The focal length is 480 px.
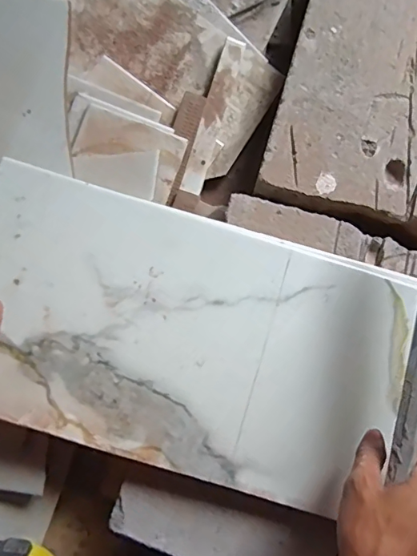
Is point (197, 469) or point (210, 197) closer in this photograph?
point (197, 469)

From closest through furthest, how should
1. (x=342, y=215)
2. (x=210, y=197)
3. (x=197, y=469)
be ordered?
(x=197, y=469)
(x=342, y=215)
(x=210, y=197)

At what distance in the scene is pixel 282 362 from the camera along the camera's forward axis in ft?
1.326

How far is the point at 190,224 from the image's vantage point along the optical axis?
408 millimetres

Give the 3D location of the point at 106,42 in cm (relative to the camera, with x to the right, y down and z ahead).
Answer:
(-10.3, -23.7, 46.7)

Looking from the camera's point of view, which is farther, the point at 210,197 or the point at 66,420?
the point at 210,197

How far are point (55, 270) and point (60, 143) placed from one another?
0.383ft

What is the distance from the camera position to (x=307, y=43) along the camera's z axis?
457mm

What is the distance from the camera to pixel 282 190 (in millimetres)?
449

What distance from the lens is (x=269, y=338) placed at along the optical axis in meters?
0.405

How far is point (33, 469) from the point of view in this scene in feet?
1.432

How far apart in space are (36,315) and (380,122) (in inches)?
14.05

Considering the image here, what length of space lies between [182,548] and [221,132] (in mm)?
380

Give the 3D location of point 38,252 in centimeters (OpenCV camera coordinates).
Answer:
(-13.9, -2.2, 40.5)

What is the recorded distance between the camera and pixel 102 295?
403 mm

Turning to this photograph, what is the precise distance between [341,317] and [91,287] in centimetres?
20.9

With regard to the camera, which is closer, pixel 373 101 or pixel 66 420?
pixel 66 420

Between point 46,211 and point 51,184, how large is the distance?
23 mm

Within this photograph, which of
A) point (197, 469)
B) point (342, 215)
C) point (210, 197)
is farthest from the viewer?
point (210, 197)

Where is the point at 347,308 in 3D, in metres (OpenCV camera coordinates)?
(0.118, 0.025, 0.407)

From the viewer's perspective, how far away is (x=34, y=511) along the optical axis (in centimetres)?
47.0

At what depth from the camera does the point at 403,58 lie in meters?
0.452

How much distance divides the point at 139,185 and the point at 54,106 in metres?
0.106
